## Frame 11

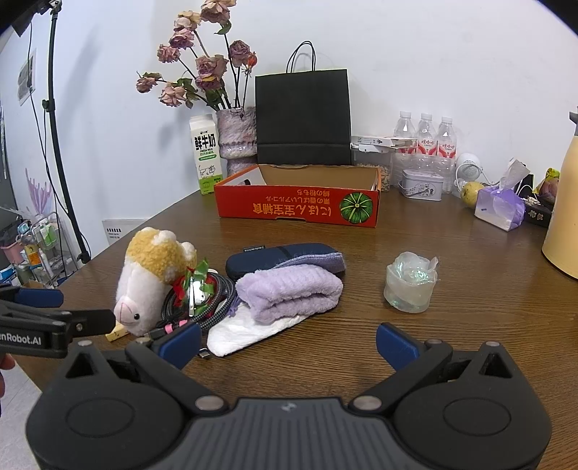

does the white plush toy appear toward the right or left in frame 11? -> Left.
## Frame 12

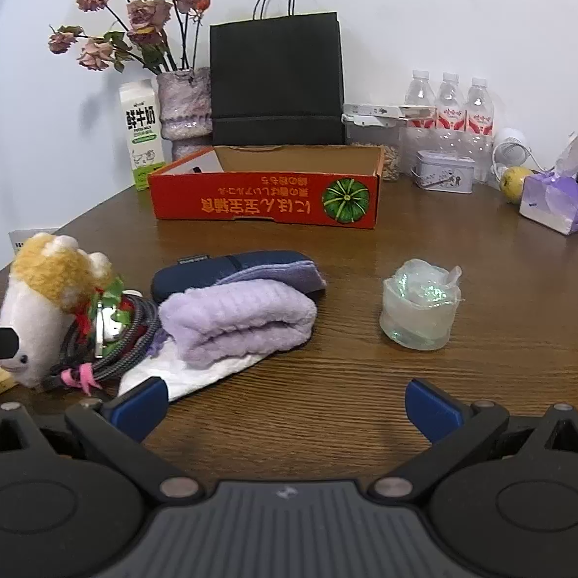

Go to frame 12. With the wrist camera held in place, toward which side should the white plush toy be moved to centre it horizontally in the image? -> Right.
